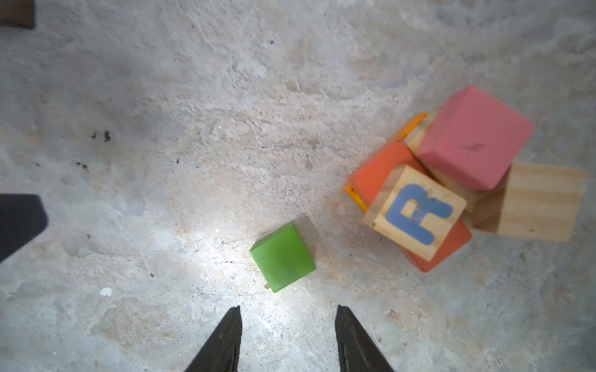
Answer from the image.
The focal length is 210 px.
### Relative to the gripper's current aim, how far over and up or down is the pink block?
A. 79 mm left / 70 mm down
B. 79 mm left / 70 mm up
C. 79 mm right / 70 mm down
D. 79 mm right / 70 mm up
D

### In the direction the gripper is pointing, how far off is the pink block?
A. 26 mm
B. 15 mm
A

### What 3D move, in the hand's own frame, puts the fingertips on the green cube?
1 mm left / 1 mm up / 38 mm forward

